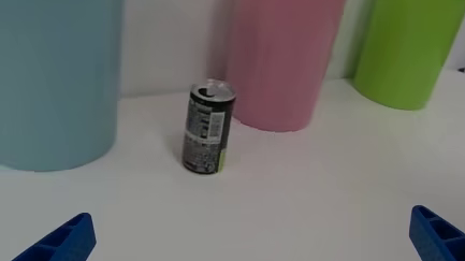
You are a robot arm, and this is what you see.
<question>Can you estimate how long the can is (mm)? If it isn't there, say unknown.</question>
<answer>Approximately 111 mm</answer>
